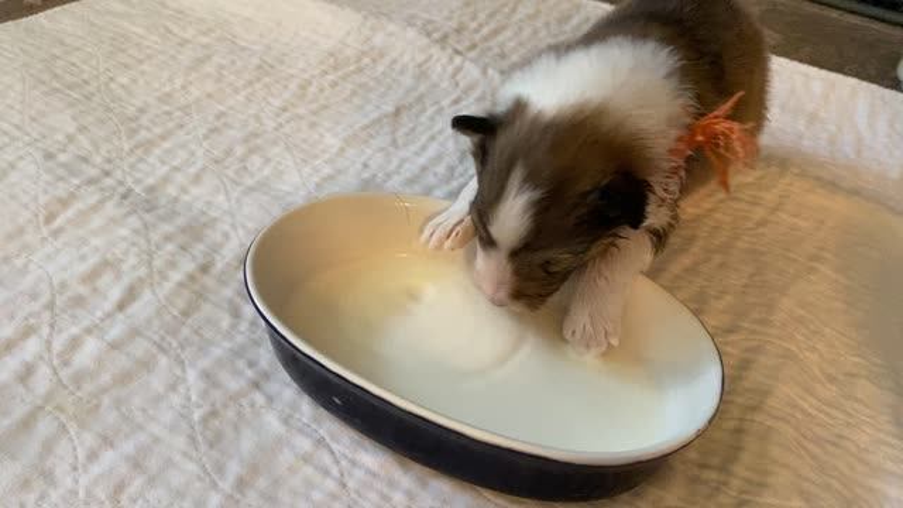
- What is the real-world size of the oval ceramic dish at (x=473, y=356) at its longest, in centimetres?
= 23.0
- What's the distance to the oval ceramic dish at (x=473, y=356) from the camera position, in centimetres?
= 63.7
